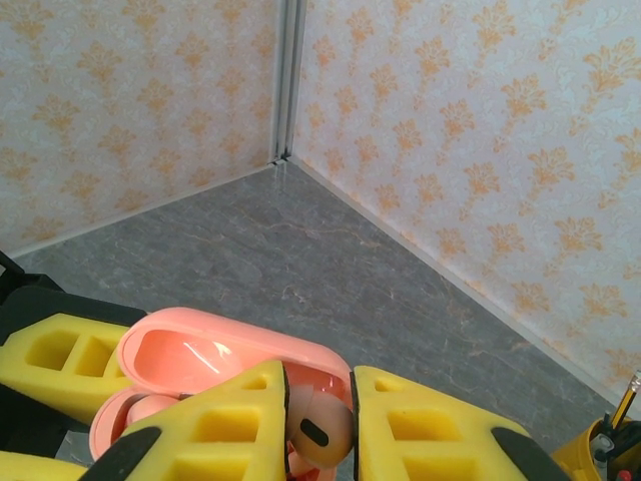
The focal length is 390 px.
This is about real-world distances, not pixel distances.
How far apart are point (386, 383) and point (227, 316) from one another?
47.4 centimetres

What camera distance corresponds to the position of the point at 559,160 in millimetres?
483

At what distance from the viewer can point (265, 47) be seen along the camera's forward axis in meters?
0.719

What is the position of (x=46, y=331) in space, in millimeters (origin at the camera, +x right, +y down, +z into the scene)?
(-76, 26, 106)

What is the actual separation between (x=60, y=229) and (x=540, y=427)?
0.767m

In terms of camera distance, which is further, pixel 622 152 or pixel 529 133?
pixel 529 133

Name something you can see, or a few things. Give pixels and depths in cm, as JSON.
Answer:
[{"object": "salmon-pink earbud", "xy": [318, 431], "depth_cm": 8.0}, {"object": "salmon-pink charging case", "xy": [220, 346], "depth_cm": 9.5}]

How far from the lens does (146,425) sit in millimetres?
64

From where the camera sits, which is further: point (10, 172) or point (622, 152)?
point (10, 172)

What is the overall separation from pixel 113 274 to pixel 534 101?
603mm

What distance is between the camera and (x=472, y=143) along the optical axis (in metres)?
0.560

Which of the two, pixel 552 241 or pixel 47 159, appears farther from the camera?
pixel 47 159

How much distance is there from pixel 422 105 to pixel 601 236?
0.992ft

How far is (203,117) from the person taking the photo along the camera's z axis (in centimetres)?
71.7

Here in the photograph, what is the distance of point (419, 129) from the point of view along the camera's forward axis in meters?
0.616

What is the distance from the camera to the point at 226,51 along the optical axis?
2.203 ft

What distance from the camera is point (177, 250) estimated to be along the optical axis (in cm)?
60.1

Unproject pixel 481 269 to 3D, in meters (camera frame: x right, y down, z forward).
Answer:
(0.251, 0.051, 0.626)
